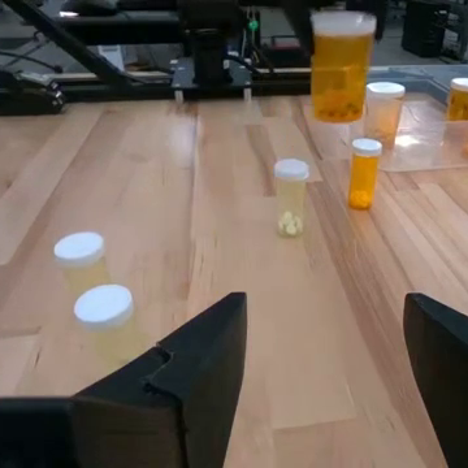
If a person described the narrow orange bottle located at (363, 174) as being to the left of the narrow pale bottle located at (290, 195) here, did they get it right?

No

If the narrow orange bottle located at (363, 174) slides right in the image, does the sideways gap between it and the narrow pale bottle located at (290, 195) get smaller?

No

